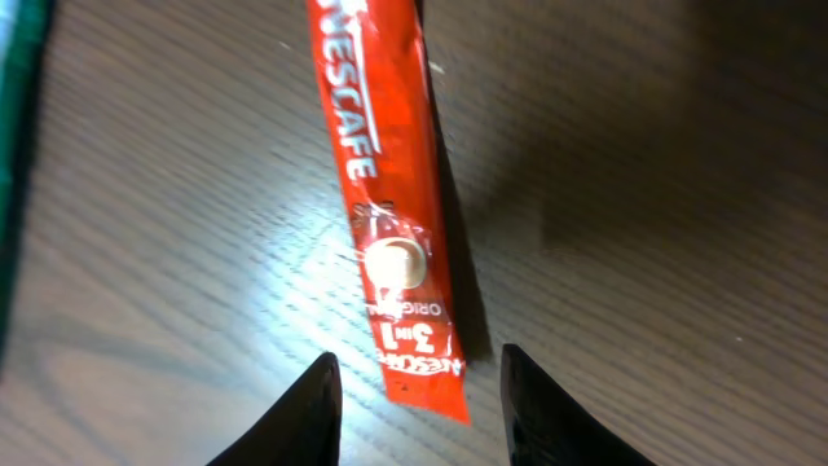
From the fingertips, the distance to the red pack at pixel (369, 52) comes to 82mm.
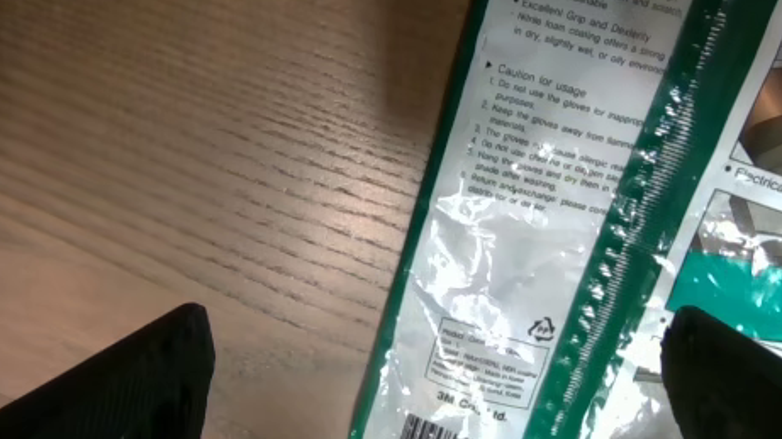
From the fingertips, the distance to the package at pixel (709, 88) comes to 99mm.
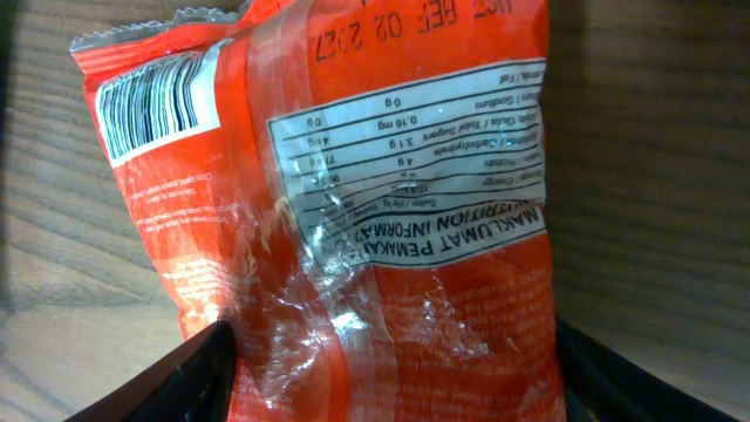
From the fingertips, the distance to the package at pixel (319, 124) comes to 59mm.
